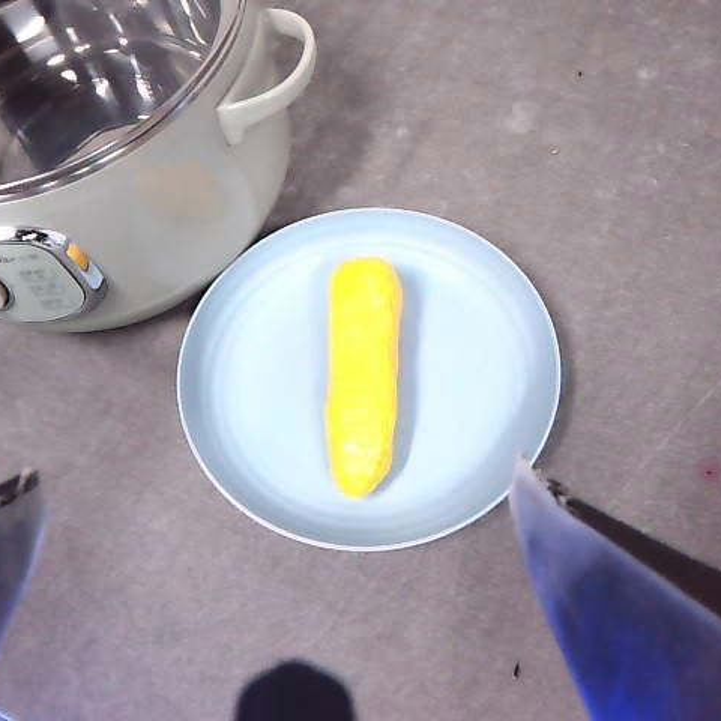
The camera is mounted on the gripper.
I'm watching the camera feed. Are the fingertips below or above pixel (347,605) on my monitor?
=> Above.
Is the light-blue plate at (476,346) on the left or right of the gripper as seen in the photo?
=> right
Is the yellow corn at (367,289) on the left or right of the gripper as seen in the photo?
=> right
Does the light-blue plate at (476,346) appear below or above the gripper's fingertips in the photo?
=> Above.
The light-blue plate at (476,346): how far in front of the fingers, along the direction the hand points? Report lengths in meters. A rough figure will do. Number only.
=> 0.23
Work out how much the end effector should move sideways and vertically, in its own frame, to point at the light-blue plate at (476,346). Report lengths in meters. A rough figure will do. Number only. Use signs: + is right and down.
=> [0.11, 0.06]
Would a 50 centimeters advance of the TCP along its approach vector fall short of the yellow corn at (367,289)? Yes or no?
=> No.
